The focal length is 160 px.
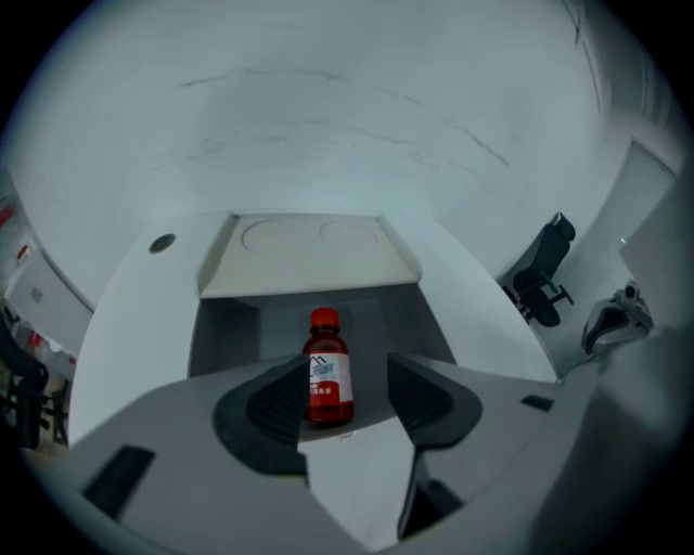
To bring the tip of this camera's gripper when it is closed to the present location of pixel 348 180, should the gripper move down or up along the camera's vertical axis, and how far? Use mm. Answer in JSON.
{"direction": "up", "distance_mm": 284}

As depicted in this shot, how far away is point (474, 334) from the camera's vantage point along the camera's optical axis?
211 mm

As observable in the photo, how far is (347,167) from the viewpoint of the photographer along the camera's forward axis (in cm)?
33.4

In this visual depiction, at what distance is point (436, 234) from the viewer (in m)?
0.430

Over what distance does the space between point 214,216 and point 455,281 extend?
0.534 meters

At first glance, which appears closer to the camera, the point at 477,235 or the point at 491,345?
the point at 491,345

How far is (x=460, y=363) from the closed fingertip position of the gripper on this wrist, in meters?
0.161

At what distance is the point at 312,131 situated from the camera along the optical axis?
0.258m

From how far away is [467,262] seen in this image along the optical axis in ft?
1.201

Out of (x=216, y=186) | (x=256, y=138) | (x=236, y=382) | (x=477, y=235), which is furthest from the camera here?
(x=477, y=235)

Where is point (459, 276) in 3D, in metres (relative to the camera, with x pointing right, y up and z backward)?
(0.233, -0.001, -0.308)

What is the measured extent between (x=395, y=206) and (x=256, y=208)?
372mm

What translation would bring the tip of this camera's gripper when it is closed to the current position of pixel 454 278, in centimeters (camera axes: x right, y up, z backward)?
(20.9, 5.0, -19.0)

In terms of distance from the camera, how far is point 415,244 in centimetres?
35.1

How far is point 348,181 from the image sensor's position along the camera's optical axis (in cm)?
36.0

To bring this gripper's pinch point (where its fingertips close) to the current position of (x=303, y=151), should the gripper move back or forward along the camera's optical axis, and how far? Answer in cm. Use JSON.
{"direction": "forward", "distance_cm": 17.3}

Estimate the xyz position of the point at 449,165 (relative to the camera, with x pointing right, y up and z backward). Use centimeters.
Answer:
(29.1, 32.3, -37.5)

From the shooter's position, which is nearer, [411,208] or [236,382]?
[236,382]

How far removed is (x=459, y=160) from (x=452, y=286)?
39.3 cm

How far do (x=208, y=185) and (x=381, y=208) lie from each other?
0.434 m

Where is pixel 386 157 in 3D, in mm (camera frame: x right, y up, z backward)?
(90, 285, -335)

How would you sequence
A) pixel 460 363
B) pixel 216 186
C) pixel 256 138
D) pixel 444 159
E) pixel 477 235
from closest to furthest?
pixel 460 363
pixel 256 138
pixel 216 186
pixel 444 159
pixel 477 235

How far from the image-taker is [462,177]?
41.1 cm

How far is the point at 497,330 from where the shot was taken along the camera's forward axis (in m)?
0.225

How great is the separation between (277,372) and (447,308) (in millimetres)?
256

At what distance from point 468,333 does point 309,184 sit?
0.425 meters

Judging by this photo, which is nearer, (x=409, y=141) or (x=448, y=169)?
(x=409, y=141)
